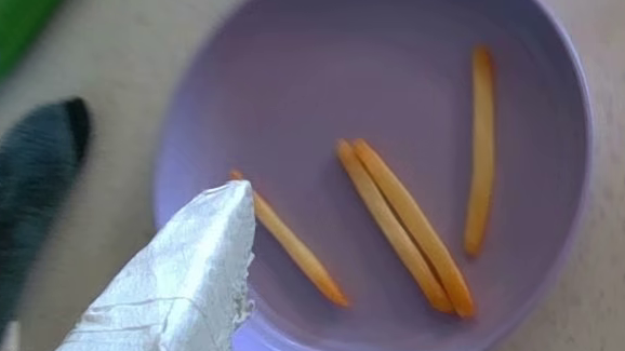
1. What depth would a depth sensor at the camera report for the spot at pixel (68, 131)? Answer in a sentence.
The z-distance from the camera to the spot at pixel (68, 131) is 397 mm.
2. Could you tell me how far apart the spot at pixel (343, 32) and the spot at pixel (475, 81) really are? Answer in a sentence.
The segment joining the spot at pixel (343, 32) and the spot at pixel (475, 81) has a length of 71 mm.
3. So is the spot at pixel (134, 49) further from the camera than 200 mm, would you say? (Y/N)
Y
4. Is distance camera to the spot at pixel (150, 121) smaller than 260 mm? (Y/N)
N
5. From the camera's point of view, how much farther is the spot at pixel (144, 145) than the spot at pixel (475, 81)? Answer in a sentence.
The offset in depth of the spot at pixel (144, 145) relative to the spot at pixel (475, 81) is 85 mm.
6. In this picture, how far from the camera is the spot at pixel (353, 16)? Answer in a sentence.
The spot at pixel (353, 16) is at a depth of 344 mm.
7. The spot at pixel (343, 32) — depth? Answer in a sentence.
In camera coordinates, the spot at pixel (343, 32) has a depth of 347 mm.
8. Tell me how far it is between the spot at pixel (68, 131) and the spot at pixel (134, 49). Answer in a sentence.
As the crow flies, the spot at pixel (68, 131) to the spot at pixel (134, 49) is 60 mm.
